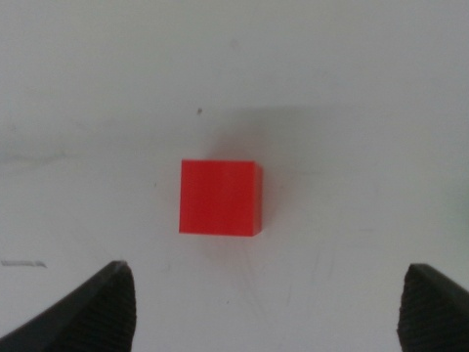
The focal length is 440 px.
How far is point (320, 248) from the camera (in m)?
0.322
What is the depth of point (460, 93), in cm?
31.6
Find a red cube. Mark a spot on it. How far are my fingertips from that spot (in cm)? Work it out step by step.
Where the fingertips would meet: pixel (264, 297), depth ≈ 11.9 cm
Red cube: pixel (220, 182), depth ≈ 28.1 cm
Forward = object depth - fingertip depth = 28.1 - 11.9 = 16.2 cm
Right of the fingertips ≈ -1.8 cm
Down from the fingertips ≈ -3.0 cm
Straight-line distance = √(forward² + right² + down²) = √(16.2² + (-1.8)² + (-3.0)²) = 16.6 cm
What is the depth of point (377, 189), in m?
0.319
